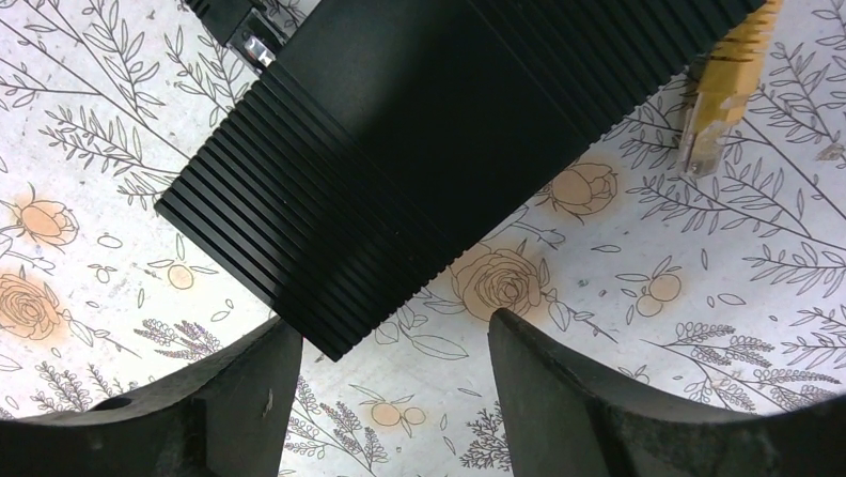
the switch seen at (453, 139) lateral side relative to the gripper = right
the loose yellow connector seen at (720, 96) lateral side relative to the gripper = right
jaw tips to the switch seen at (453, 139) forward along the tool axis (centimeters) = 1
